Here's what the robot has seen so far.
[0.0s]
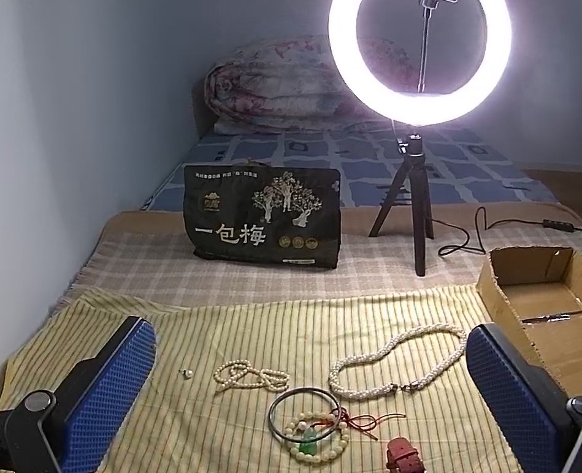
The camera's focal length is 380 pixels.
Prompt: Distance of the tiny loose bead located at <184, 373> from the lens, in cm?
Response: Around 38.0 centimetres.

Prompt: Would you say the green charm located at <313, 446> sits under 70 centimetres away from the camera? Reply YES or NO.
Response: YES

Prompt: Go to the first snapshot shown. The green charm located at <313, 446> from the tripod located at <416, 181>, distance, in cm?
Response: I get 37.9 centimetres.

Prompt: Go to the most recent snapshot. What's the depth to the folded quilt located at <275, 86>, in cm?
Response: 115.6 centimetres, roughly.

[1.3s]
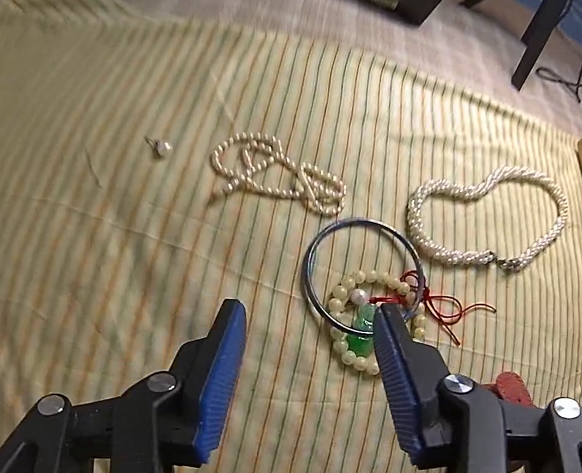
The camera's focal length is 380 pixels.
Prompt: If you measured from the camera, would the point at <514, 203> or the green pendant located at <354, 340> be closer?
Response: Looks like the green pendant located at <354, 340>.

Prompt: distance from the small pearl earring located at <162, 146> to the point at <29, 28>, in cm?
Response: Around 16.0 centimetres, point to point.

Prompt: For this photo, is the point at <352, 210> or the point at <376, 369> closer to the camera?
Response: the point at <376, 369>

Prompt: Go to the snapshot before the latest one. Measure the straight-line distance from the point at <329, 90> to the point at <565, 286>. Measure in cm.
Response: I'd say 95.0 centimetres.

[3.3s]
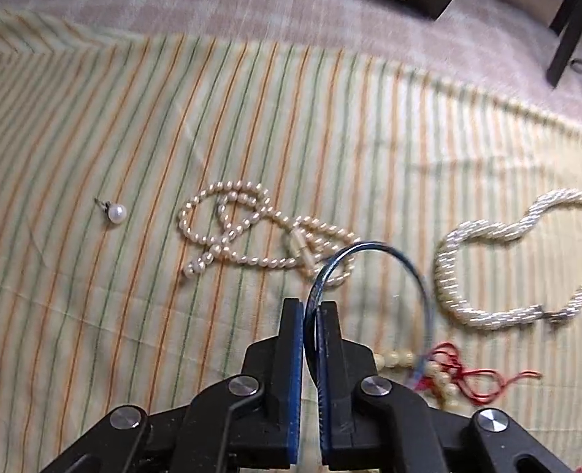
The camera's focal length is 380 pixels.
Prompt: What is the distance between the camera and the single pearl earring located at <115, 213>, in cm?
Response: It's 15.2 centimetres away.

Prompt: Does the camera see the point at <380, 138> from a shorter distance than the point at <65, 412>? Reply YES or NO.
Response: NO

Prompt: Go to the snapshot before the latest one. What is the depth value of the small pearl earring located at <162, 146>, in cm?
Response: Estimated at 19.9 centimetres.

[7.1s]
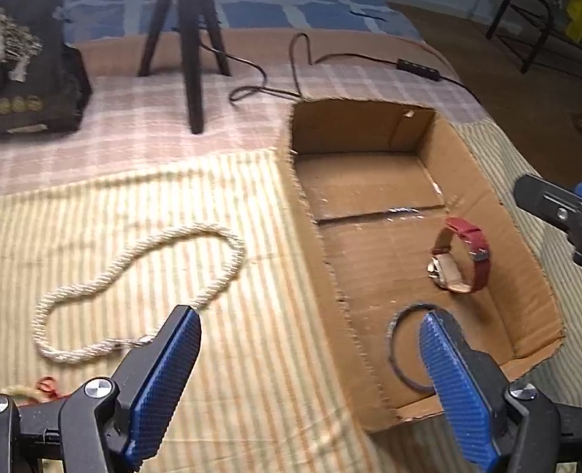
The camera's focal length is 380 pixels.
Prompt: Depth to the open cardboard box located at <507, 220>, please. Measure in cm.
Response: About 28.1 centimetres.

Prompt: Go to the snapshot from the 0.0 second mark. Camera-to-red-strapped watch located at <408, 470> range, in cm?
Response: About 23.4 centimetres from the camera.

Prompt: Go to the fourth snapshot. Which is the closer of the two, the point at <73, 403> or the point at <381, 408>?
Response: The point at <73, 403>, it seems.

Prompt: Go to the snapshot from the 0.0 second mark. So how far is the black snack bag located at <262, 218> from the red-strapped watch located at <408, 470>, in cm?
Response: Best guess: 38.7 centimetres.

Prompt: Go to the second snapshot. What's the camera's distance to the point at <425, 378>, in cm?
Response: It's 7.9 centimetres away.

